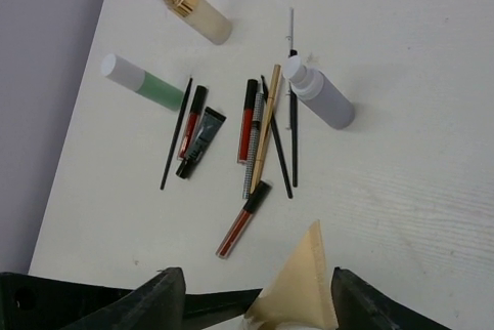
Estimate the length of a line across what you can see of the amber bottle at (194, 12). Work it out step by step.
True size ≈ 3.4 cm
Edge pixels: (186, 23), (205, 1)
Size in pixels = √((205 − 186)² + (23 − 1)²) = 29 px
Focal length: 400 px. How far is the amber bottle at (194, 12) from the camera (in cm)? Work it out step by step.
Depth = focal length × true size / size in pixels = 400 × 3.4 / 29 = 46.9 cm
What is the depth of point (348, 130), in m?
0.41
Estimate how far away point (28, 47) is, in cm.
67.8
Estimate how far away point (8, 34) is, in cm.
65.2
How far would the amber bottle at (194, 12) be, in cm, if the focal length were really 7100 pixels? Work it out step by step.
Depth = focal length × true size / size in pixels = 7100 × 3.4 / 29 = 832.4 cm
